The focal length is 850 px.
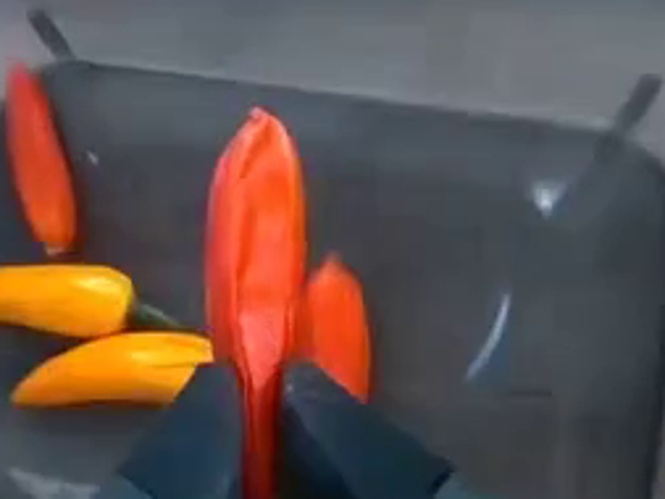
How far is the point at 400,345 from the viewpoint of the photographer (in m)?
0.204

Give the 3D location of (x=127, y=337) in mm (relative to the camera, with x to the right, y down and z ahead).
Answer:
(-48, 21, 196)

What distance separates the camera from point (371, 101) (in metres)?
0.221

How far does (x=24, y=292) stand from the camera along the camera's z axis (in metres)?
0.200

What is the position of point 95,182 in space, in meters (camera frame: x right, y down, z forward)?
(-0.063, -0.018, 0.221)

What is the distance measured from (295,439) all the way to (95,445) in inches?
4.98

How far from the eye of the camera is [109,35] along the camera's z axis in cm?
23.3

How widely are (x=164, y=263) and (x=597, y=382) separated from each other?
0.341 ft

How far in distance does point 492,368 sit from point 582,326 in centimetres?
2.2

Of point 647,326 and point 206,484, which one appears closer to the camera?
point 206,484

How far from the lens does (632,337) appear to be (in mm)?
201

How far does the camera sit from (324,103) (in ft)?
0.728

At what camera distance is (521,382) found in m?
0.199

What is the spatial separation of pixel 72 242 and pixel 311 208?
0.062 metres

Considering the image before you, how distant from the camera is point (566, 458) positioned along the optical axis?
19.4 centimetres

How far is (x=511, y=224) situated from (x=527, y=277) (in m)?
0.013

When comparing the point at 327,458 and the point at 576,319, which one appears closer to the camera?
the point at 327,458

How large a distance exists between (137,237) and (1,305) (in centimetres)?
3.8

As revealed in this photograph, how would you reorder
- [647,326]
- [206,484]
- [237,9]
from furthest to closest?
[237,9] → [647,326] → [206,484]

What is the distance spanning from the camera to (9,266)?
20.6 cm

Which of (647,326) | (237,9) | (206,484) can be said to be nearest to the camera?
(206,484)

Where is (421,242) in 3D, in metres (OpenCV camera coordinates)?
(0.020, -0.001, 0.210)
